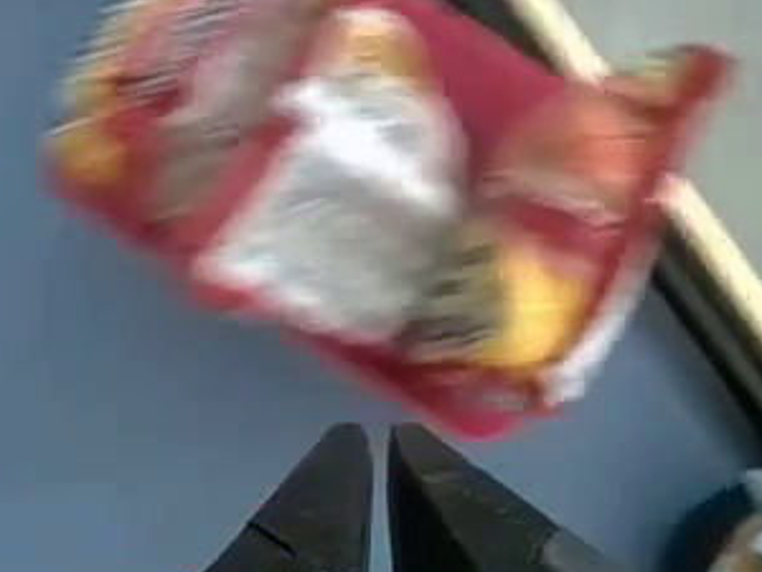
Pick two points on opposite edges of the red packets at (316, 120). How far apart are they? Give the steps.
Real size ≈ 17.7 cm
Edges: (102, 23), (645, 269)
Size in pixels = √((645 - 102)² + (269 - 23)²) = 596 px
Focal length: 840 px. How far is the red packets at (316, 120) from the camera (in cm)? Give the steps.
Distance = focal length × real size / size in pixels = 840 × 17.7 / 596 = 24.9 cm
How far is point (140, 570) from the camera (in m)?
0.34
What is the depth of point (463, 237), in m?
0.28
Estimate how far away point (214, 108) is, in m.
0.25
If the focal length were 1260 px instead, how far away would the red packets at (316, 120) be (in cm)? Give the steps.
Distance = focal length × real size / size in pixels = 1260 × 17.7 / 596 = 37.4 cm
